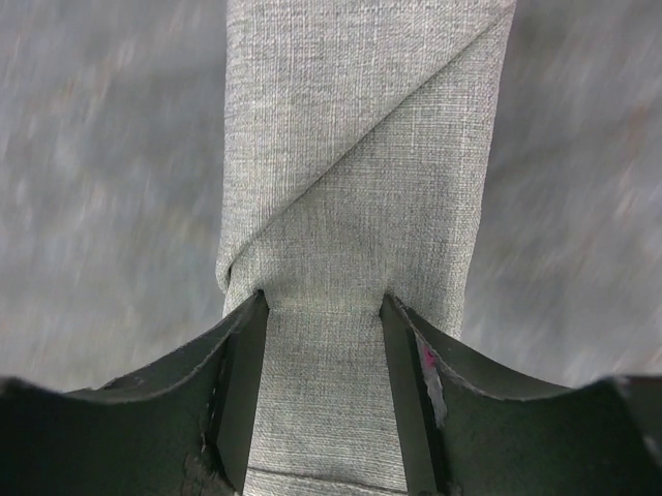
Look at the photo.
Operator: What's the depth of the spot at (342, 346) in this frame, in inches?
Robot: approximately 5.9 in
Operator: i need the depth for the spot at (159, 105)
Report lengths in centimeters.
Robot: approximately 15.1 cm
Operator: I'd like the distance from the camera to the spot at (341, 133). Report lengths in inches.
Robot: approximately 5.2 in
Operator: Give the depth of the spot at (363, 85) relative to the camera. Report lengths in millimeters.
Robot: approximately 130 mm
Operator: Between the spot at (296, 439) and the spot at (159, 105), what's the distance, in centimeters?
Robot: approximately 13.9 cm
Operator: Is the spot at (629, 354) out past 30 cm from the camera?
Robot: no
